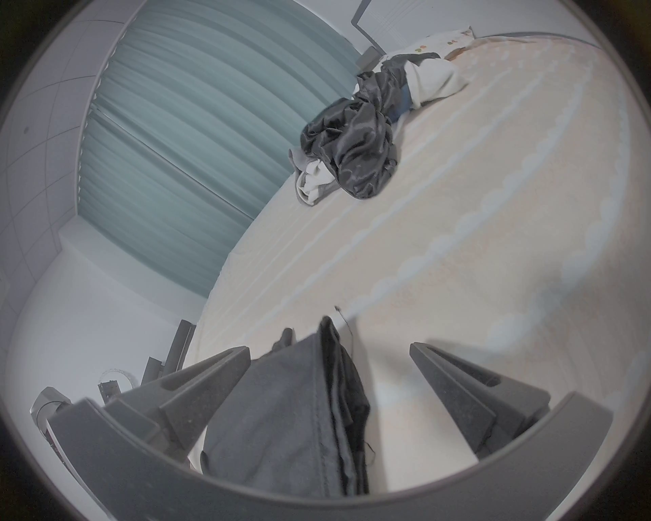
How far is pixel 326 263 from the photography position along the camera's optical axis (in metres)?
0.23

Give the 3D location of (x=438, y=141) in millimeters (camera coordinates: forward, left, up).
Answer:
(177, -149, 156)

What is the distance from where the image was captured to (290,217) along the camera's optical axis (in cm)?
48.7

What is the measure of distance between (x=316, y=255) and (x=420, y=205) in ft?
0.51

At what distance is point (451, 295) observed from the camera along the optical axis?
0.327ft

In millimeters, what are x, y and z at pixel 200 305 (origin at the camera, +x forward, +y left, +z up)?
(2171, 1806, -640)

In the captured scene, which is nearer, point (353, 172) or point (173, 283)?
point (353, 172)

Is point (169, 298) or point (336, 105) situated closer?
point (336, 105)

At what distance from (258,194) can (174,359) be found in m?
2.19

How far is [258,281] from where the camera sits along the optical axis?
1.332 feet

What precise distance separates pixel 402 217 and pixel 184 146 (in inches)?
73.22

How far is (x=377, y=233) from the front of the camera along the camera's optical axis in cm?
18.4

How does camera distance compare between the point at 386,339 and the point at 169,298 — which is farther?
the point at 169,298

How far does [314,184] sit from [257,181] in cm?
135.1

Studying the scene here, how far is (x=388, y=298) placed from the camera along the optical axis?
0.445 feet

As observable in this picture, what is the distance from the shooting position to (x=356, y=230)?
0.22 metres

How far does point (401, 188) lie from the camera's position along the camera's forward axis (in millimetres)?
192

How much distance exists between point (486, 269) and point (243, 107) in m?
1.68

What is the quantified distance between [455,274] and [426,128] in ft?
0.83

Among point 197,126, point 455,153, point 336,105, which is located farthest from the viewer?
point 197,126

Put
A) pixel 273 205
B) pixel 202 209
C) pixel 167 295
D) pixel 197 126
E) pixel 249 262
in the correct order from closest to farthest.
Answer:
1. pixel 249 262
2. pixel 273 205
3. pixel 197 126
4. pixel 202 209
5. pixel 167 295

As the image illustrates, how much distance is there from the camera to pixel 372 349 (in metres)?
0.12

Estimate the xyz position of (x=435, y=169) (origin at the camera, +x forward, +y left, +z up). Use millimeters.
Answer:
(161, -123, 101)
